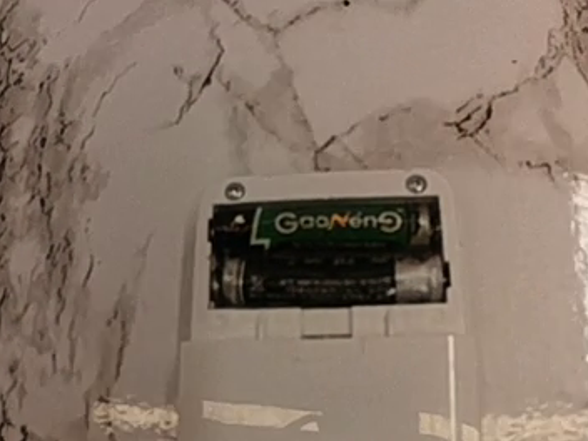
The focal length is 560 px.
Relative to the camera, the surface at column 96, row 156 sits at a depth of 5.6 inches.
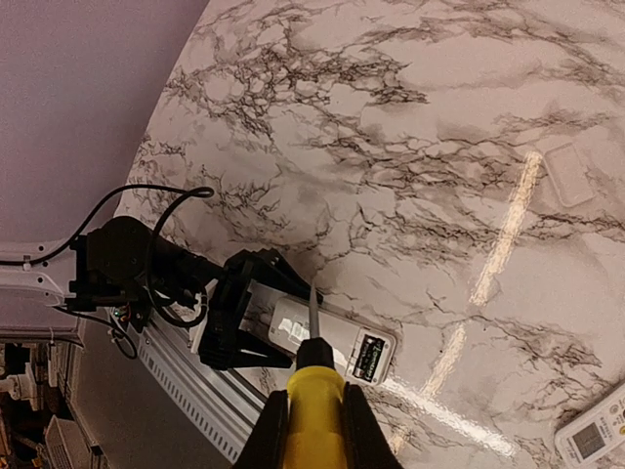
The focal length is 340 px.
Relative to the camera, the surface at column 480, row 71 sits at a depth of 11.5 inches.
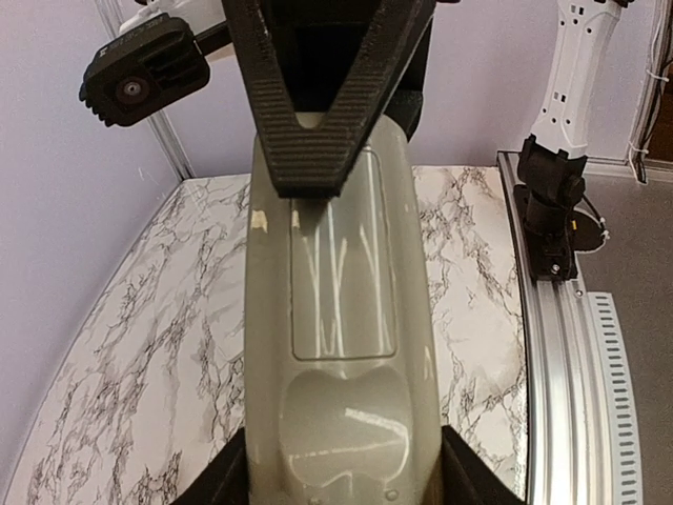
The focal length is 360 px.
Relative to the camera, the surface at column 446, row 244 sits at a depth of 19.6 inches.
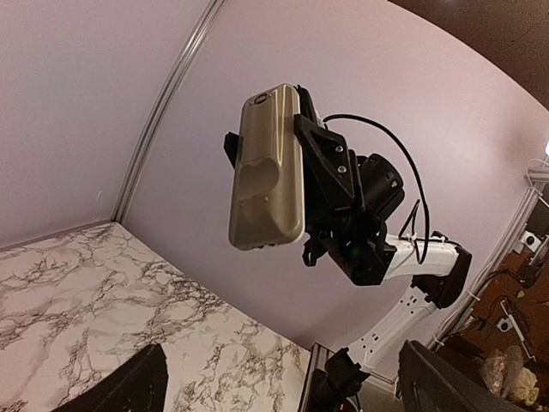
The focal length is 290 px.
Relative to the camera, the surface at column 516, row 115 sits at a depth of 22.3 inches.
